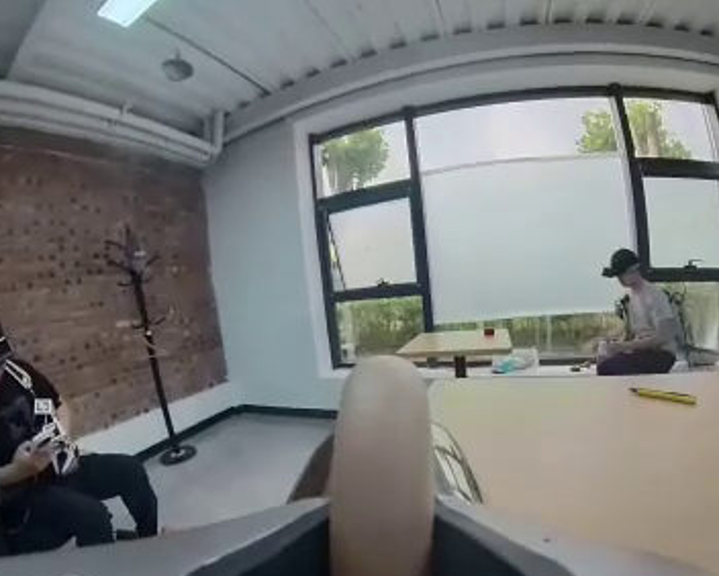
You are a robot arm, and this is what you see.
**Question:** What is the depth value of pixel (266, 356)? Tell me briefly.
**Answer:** Measured from the camera, pixel (266, 356) is 277.8 cm away.

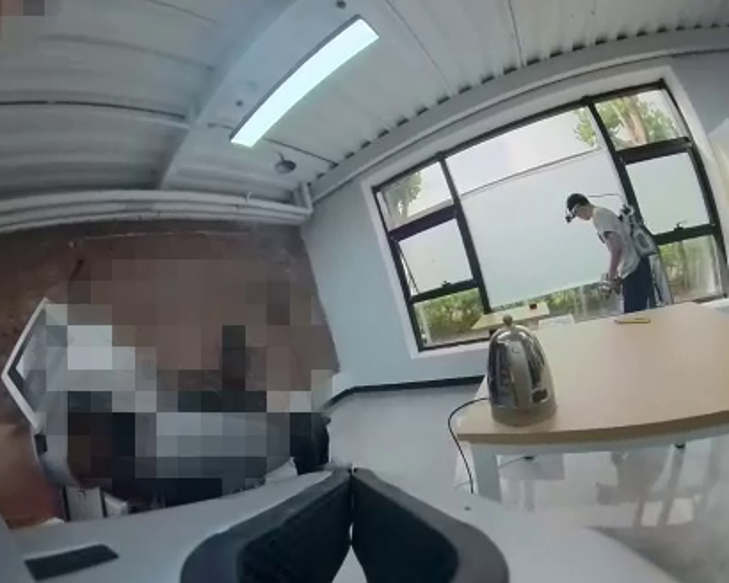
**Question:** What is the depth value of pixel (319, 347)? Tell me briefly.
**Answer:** Measured from the camera, pixel (319, 347) is 338.9 cm away.

